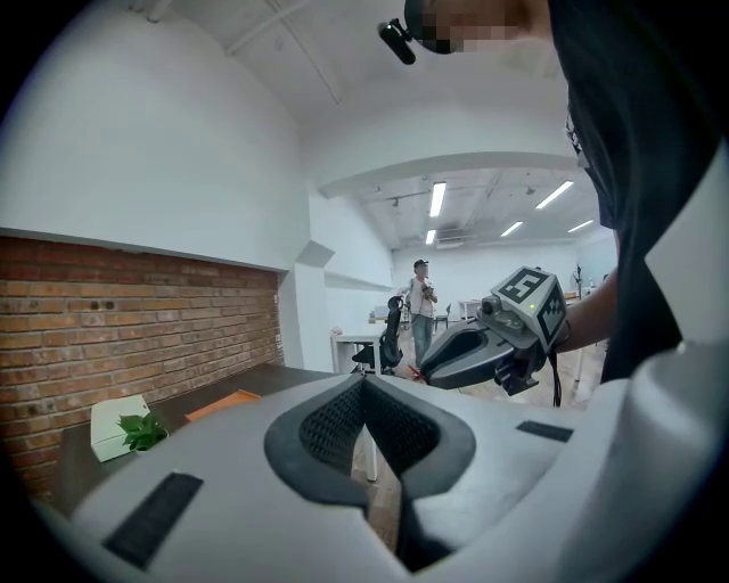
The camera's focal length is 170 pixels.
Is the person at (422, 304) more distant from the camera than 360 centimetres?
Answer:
No.
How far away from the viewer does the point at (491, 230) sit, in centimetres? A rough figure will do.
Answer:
It's about 489 centimetres away.
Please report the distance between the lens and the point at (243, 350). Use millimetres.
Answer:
I'd say 952 millimetres.
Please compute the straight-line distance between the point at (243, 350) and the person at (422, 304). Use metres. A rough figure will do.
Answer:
Somewhere around 2.35 metres.
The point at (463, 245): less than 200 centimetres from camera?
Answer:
No.
